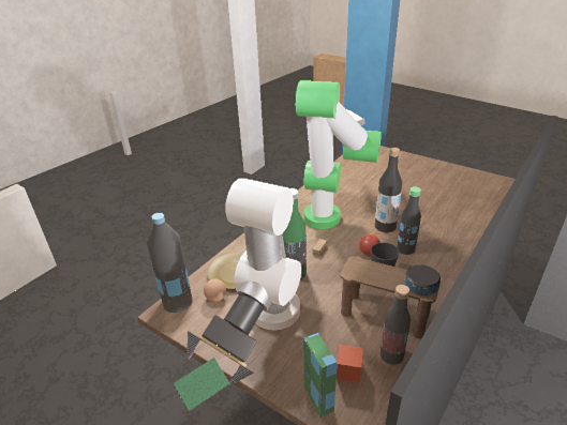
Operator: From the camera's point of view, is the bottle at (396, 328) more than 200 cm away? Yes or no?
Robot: No.
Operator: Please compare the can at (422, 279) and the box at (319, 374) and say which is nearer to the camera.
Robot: The box.
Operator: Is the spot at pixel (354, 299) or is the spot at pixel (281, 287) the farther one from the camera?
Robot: The spot at pixel (354, 299).
